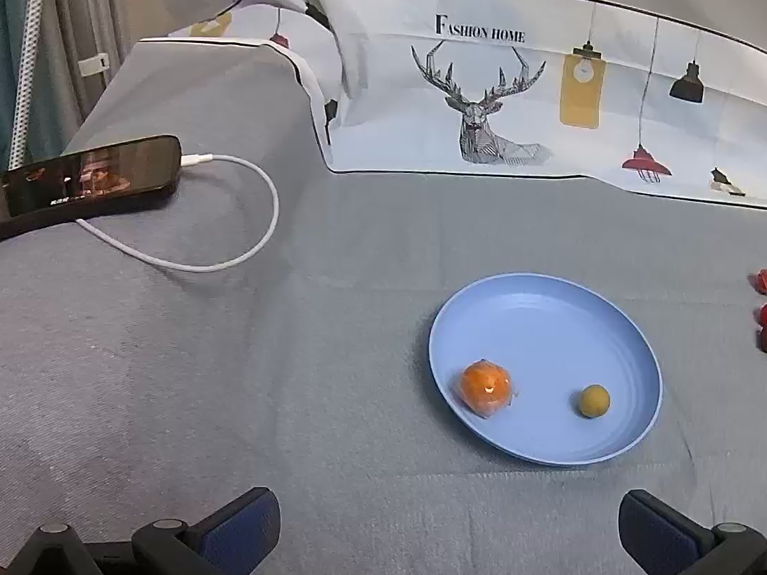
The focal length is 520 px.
### I'd like to know the width of the wrapped orange fruit @ column 485, row 386.
(A) 4.1 cm
(B) 2.7 cm
(A)

### Which one is closer to the lens, the blue plate or the phone, in this image?
(A) the blue plate
(B) the phone
(B)

### Which of these is closer to the viewer: the small olive-green fruit @ column 594, row 401 or the printed white cloth?
(A) the small olive-green fruit
(B) the printed white cloth
(A)

